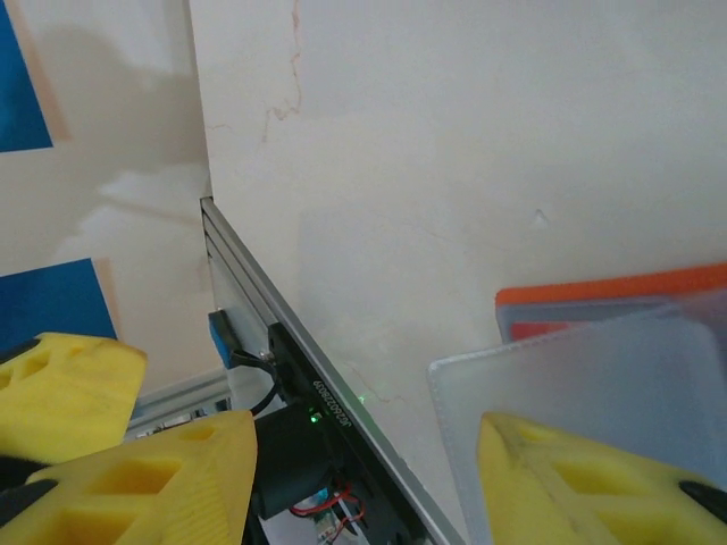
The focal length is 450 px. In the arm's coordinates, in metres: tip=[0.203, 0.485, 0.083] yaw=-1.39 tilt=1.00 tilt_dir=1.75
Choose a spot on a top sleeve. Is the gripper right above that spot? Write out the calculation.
Top sleeve: pixel (591, 386)
Going straight down, the gripper lands at: (572, 333)
Offset right in the picture: about 0.009 m
Offset up in the picture: about -0.013 m
Picture right, in the arm's axes = (cos(yaw), sin(yaw)) = (cos(-1.39), sin(-1.39)) = (0.180, -0.984)
Picture up, in the arm's axes = (-sin(yaw), cos(yaw)) = (0.984, 0.180)
Move = offset right * picture right + offset up * picture up = 0.009 * (0.180, -0.984) + (-0.013) * (0.984, 0.180) = (-0.011, -0.011) m
Goal = tip + move = (0.203, 0.485) + (-0.011, -0.011) = (0.192, 0.474) m
Length of the move = sqrt((-0.011)^2 + (-0.011)^2) = 0.016 m
Lined up (within 0.02 m)? 0.016 < 0.02, so yes
